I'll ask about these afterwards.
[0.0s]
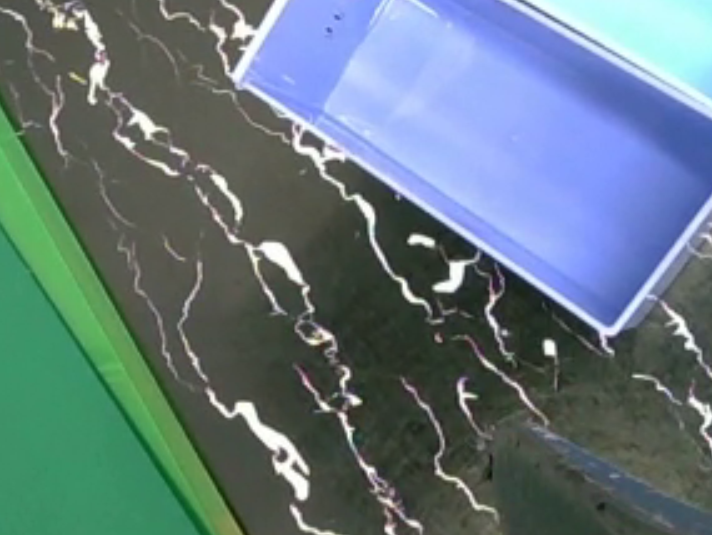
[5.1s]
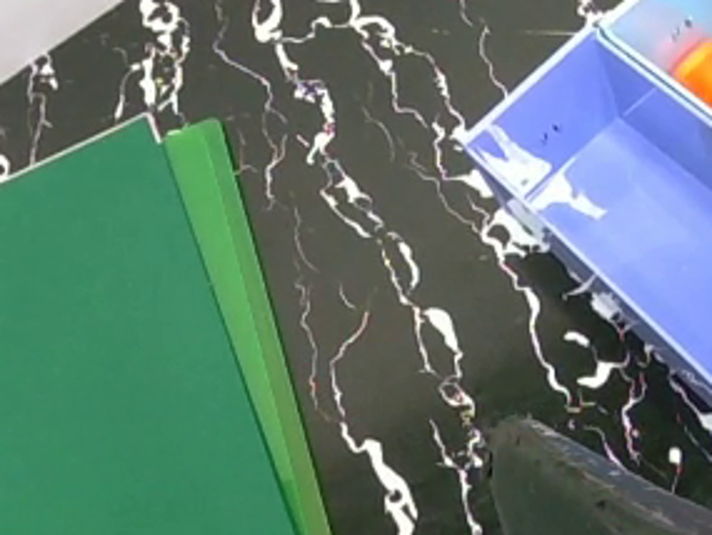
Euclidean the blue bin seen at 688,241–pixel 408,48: 20 centimeters.
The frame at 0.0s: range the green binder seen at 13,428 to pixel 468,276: 23 centimeters.
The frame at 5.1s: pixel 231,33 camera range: 63 centimeters.
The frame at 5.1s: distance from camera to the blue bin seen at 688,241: 46 centimeters.
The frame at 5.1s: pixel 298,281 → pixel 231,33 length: 19 centimeters.
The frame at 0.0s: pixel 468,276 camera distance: 41 centimeters.
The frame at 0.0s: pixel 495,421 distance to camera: 40 centimeters.
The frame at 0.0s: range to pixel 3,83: 50 centimeters.
